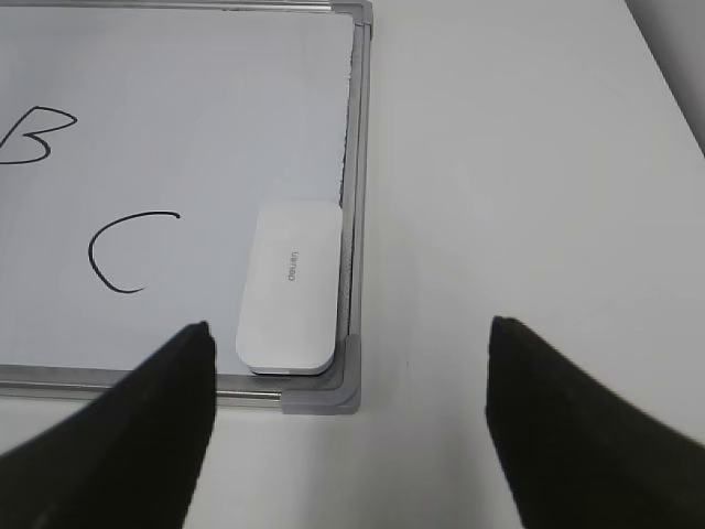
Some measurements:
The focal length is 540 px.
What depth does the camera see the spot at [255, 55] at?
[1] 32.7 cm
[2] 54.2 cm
2
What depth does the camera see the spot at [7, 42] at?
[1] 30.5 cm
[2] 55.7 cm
2
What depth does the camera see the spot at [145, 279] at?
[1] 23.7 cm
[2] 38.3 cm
2
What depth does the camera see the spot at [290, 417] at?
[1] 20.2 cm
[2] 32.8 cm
2
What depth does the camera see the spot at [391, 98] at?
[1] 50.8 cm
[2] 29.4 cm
1
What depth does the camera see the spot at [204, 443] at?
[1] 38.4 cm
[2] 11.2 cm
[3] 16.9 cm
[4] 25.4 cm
2
